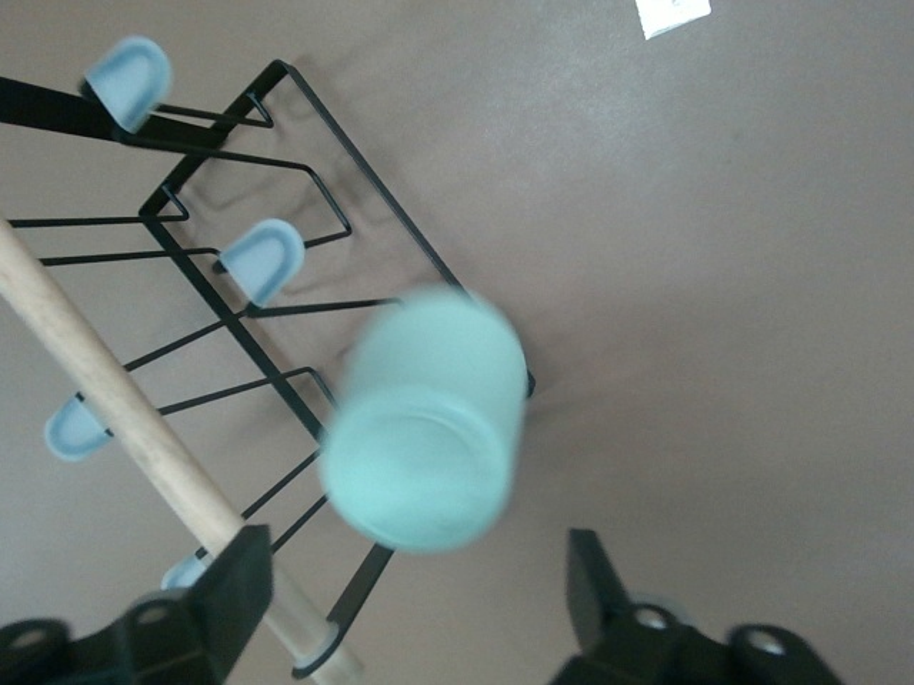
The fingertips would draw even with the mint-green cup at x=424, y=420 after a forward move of 22 millimeters.
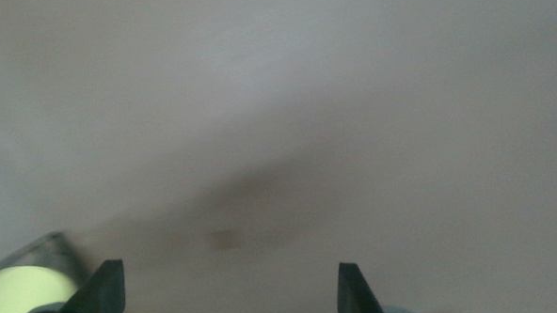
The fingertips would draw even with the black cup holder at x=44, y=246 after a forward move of 259 millimeters.
